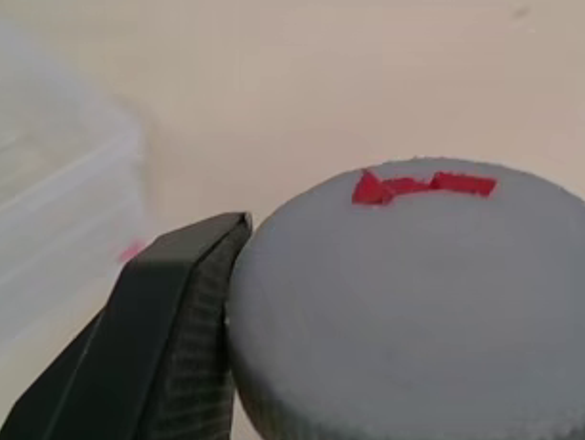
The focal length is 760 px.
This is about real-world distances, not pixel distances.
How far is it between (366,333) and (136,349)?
0.90 inches

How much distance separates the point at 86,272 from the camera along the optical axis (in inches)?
8.87

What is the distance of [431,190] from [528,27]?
0.23 metres

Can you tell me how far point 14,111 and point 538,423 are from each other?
0.26 m

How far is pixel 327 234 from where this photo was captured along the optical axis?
0.09 metres

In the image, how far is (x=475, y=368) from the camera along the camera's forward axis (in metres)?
0.07

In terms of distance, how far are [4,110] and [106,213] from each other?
10.2 cm

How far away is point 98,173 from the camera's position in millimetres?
205

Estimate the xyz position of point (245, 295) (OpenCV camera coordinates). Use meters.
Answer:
(-0.005, 0.008, 0.085)

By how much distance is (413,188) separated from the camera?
0.313 ft

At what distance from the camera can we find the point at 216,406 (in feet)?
0.27

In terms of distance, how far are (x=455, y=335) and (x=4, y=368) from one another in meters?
0.17

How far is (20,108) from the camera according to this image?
0.29 m

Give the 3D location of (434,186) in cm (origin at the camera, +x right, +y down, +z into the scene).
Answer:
(1.8, -0.4, 9.5)

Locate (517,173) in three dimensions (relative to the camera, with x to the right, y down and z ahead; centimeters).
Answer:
(2.9, -0.6, 9.7)

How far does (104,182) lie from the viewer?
0.683ft

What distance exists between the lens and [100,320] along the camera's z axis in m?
0.07
